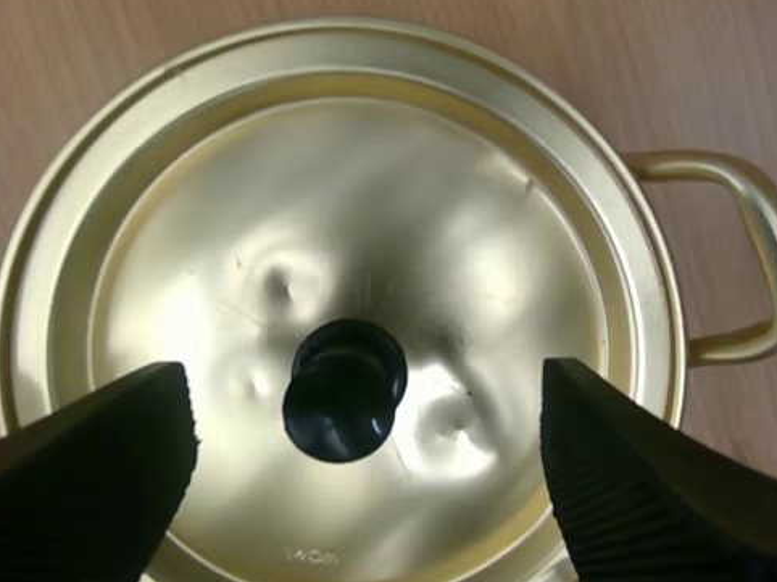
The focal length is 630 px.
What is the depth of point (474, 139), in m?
0.164
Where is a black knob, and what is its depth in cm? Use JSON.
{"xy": [345, 389], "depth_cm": 13.0}
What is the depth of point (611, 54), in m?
0.225
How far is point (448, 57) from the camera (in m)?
0.156
